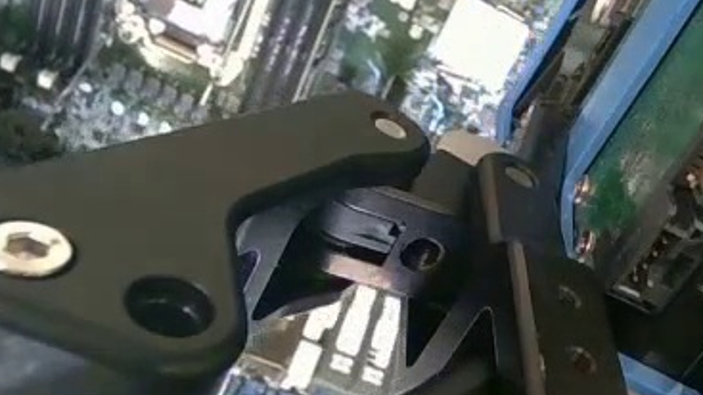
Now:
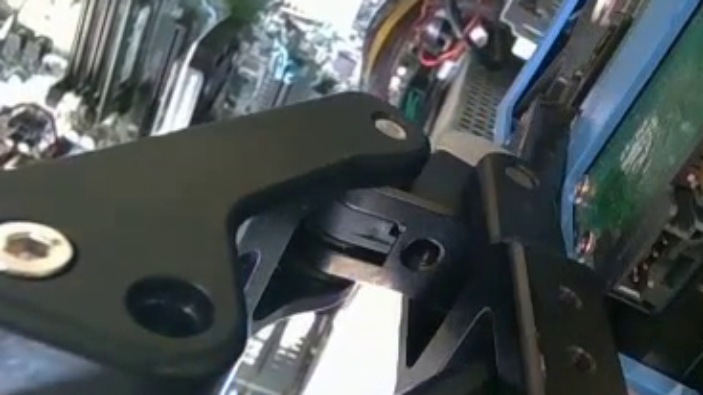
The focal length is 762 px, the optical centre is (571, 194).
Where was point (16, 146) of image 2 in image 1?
hidden
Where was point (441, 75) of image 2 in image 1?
hidden
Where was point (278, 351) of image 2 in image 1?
hidden
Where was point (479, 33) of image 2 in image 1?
hidden
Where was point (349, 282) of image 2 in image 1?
on the gripper
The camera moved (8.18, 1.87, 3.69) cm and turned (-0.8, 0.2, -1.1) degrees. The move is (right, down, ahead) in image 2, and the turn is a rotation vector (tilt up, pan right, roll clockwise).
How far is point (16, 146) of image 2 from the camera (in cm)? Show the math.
Same point in image 1: hidden, so can't triangulate
Depth by eye ≈ 47.0 cm
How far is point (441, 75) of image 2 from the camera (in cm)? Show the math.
Same point in image 1: hidden, so can't triangulate
Depth by eye ≈ 43.4 cm
